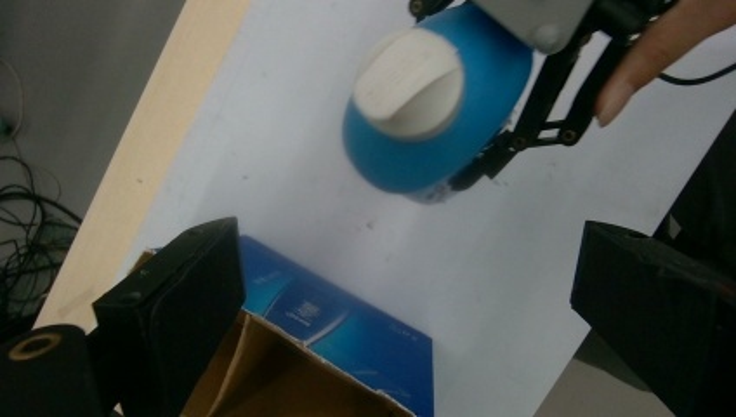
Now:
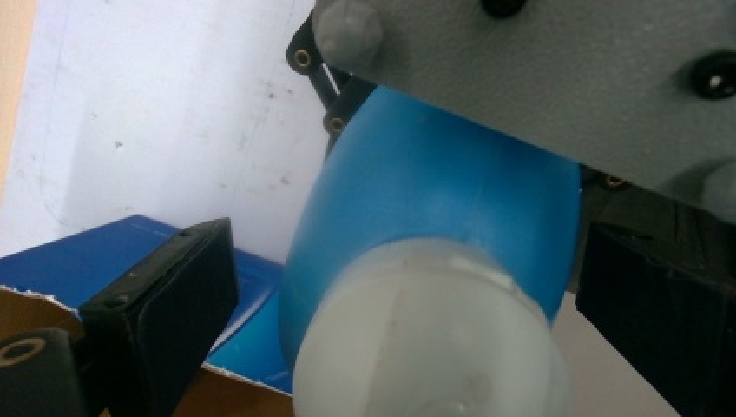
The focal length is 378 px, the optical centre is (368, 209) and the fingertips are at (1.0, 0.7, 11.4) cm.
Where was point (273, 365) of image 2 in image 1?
[359, 362]
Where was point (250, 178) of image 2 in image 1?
[342, 218]
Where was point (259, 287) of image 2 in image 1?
[341, 308]
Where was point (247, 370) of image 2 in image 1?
[338, 362]
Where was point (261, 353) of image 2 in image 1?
[347, 353]
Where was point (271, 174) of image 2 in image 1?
[359, 218]
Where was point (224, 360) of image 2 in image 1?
[322, 350]
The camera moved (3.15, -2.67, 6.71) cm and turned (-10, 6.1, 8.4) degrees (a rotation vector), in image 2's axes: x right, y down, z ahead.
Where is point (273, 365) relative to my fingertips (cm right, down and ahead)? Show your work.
In image 1: (359, 362)
Lens distortion: small
Corrected for the turn = (359, 362) rotated by (10, -6.1, -8.4) degrees = (337, 293)
Parallax in y = 293 − 365 = -72 px
Pixels from centre = 293 − 209 = 84 px
Depth = (focal length × move down − pixels from centre × move ahead) / parallax = (378 × (-2.67) − 84 × 6.71) / (-72) = (-1009.26 − 563.64) / (-72) = -1572.9 / (-72) = 21.8 cm
Right of the camera = (x − centre x) × depth / focal length = (273 − 368) × 21.8 / 378 = -5.5 cm
Down from the camera = (y − centre y) × depth / focal length = (365 − 209) × 21.8 / 378 = 9.0 cm
From the fingertips = (right, down, depth) − fingertips = (-5.5, 9.0, 21.8) − (1.0, 0.7, 11.4) = (-6.5, 8.3, 10.4) cm
Would the fingertips close on that exact spot? no
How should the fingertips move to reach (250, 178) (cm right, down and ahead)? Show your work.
In image 1: (342, 218)
Lens distortion: small
Corrected for the turn = (342, 218) rotated by (10, -6.1, -8.4) degrees = (297, 158)
Parallax in x = 297 − 250 = 47 px
Pixels from centre = 297 − 368 = -71 px
Depth = (focal length × move right − pixels from centre × move ahead) / parallax = (378 × 3.15 − (-71) × 6.71) / 47 = (1190.7 − (-476.41)) / 47 = 1667.11 / 47 = 35.5 cm
Right of the camera = (x − centre x) × depth / focal length = (250 − 368) × 35.5 / 378 = -11.1 cm
Down from the camera = (y − centre y) × depth / focal length = (178 − 209) × 35.5 / 378 = -2.9 cm
From the fingertips = (right, down, depth) − fingertips = (-11.1, -2.9, 35.5) − (1.0, 0.7, 11.4) = (-12.1, -3.6, 24.1) cm
Would the fingertips close on that exact spot? no
